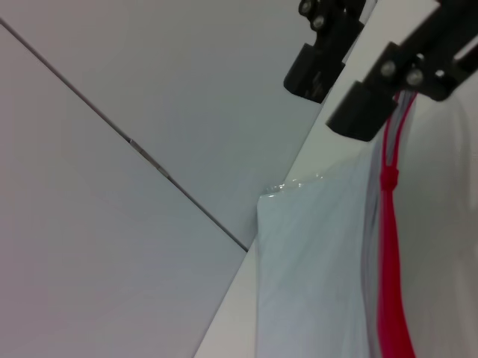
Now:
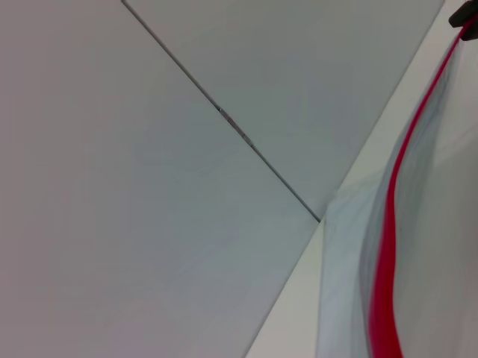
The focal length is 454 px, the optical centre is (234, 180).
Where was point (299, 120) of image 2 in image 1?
[220, 147]
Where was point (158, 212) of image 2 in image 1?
[61, 257]
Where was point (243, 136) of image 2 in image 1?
[158, 167]
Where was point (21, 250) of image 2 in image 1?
out of view
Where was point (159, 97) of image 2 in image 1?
[57, 131]
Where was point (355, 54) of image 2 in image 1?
[276, 76]
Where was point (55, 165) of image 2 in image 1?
out of view
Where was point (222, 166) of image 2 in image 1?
[135, 201]
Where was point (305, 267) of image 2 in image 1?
[232, 300]
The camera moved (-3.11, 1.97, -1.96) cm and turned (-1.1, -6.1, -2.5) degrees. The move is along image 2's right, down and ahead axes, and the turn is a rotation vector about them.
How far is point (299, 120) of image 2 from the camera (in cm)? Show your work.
Match in image 1: (220, 147)
Lens distortion: small
Corrected for the turn = (220, 147) rotated by (1.1, 6.1, 2.5) degrees = (270, 139)
Parallax in x = 270 - 299 = -29 px
Pixels from centre = 270 - 234 = 36 px
Depth = (focal length · move right - pixels from centre · move ahead) / parallax = (454 · (-3.11) - 36 · (-1.96)) / (-29) = (-1411.94 - (-70.56)) / (-29) = -1341.38 / (-29) = 46.3 cm
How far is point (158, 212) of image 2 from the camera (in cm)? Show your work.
Match in image 1: (61, 257)
Lens distortion: small
Corrected for the turn = (61, 257) rotated by (1.1, 6.1, 2.5) degrees = (112, 239)
Parallax in x = 112 - 158 = -46 px
Pixels from centre = 112 - 234 = -122 px
Depth = (focal length · move right - pixels from centre · move ahead) / parallax = (454 · (-3.11) - (-122) · (-1.96)) / (-46) = (-1411.94 - 239.12) / (-46) = -1651.06 / (-46) = 35.9 cm
